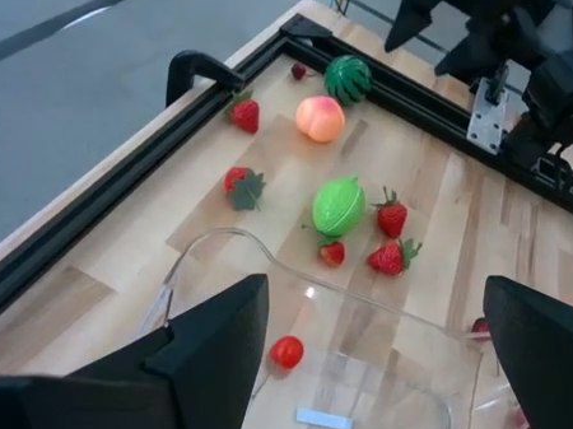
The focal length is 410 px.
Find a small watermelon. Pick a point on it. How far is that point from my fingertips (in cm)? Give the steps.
Where the fingertips would meet: pixel (379, 293), depth ≈ 11.0 cm
Small watermelon: pixel (346, 78), depth ≈ 51.7 cm
Forward = object depth − fingertip depth = 51.7 − 11.0 = 40.7 cm
Right of the fingertips ≈ -0.3 cm
Down from the fingertips ≈ -19.8 cm
Distance = √(forward² + right² + down²) = √(40.7² + (-0.3)² + (-19.8)²) = 45.3 cm
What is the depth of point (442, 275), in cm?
43.9
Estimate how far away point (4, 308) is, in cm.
28.3
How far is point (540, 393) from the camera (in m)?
0.082
